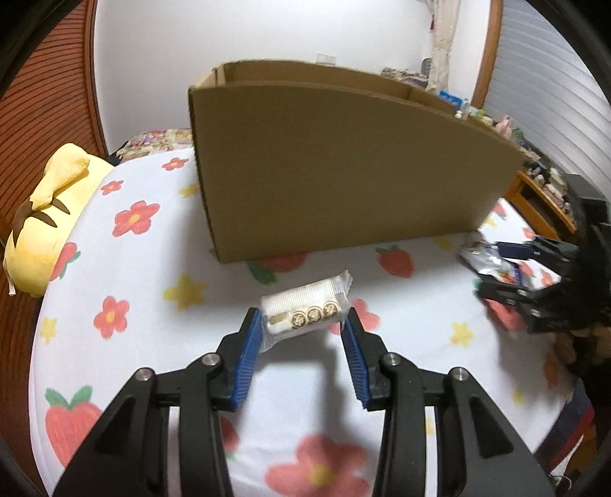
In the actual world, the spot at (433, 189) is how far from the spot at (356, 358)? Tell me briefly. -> I'd say 142 mm.
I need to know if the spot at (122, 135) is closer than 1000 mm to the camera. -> nope
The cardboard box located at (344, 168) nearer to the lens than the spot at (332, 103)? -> nope
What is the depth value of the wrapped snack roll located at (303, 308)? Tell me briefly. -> 118 mm from the camera.
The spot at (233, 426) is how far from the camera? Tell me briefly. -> Somewhere near 98 mm.
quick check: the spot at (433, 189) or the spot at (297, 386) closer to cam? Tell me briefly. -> Looks like the spot at (297, 386).
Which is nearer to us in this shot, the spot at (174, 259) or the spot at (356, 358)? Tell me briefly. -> Looks like the spot at (356, 358).
